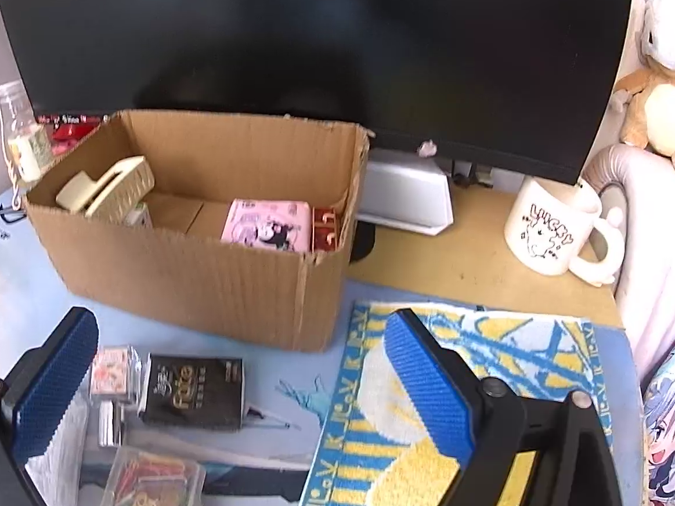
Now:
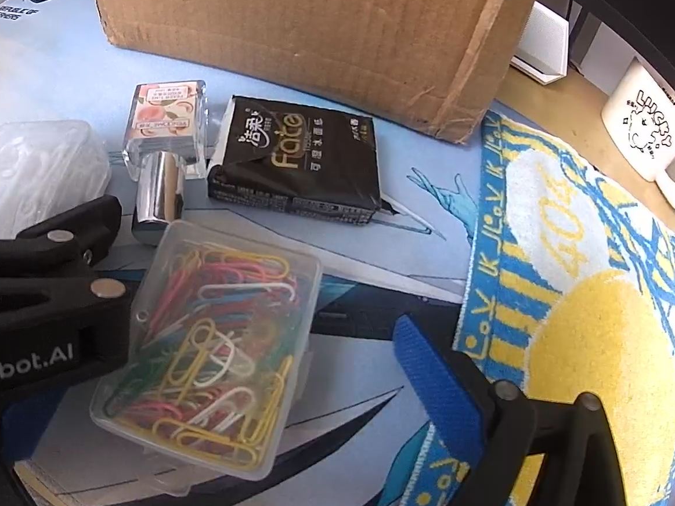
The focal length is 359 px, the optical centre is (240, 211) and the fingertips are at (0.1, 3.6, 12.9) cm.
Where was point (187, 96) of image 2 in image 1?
[122, 361]
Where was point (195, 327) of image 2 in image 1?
[138, 497]
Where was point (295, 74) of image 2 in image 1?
[191, 325]
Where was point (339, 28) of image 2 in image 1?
[207, 304]
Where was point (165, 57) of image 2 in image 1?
[107, 305]
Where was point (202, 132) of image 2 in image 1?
[132, 385]
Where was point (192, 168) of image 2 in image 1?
[129, 406]
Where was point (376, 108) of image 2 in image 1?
[250, 341]
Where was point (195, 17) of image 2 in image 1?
[118, 289]
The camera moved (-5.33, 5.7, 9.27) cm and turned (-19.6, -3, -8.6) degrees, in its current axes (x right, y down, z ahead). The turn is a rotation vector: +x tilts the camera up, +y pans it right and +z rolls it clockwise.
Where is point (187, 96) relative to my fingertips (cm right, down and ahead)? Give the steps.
Same point in image 1: (122, 361)
Lens distortion: too large to triangulate
Estimated depth ≈ 14.5 cm
Right of the camera ≈ -2.2 cm
Down from the camera ≈ -4.8 cm
Offset = (right, down, depth) - fingertips = (-2.2, -4.8, 14.5) - (0.1, 3.6, 12.9) = (-2.3, -8.4, 1.6) cm
Between the fingers? no
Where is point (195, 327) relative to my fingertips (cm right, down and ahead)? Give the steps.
Same point in image 1: (138, 497)
Lens distortion: too large to triangulate
Estimated depth ≈ 9.7 cm
Right of the camera ≈ -1.3 cm
Down from the camera ≈ 3.3 cm
Offset = (right, down, depth) - fingertips = (-1.3, 3.3, 9.7) - (0.1, 3.6, 12.9) = (-1.4, -0.3, -3.2) cm
Between the fingers? maybe
